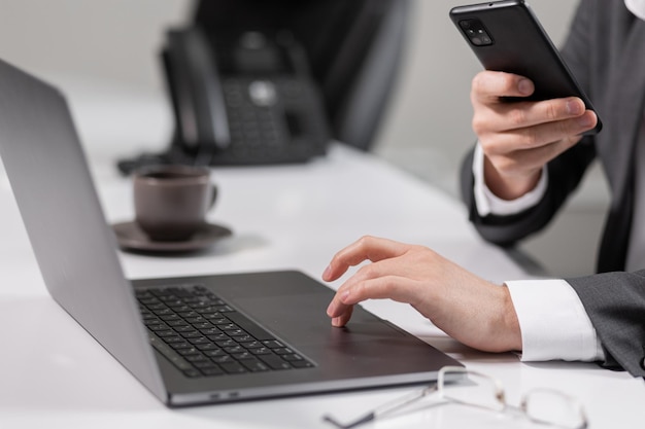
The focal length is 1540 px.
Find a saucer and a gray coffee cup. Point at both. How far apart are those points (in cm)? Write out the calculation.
Saucer: at (148, 245), depth ~ 170.9 cm
Gray coffee cup: at (172, 201), depth ~ 173.2 cm
Offset in the image plane ~ 5.5 cm
Depth offset = 173.2 - 170.9 = 2.3 cm
Total distance = sqrt(offset in the image plane**2 + depth offset**2) = sqrt(5.5**2 + 2.3**2) = 6.0 cm
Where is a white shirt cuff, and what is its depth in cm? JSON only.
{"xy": [553, 322], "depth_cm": 137.8}
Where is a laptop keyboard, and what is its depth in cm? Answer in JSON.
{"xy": [210, 334], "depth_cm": 135.9}
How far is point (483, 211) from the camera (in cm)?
179.6
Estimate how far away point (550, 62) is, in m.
1.437
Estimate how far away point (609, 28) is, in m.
1.784
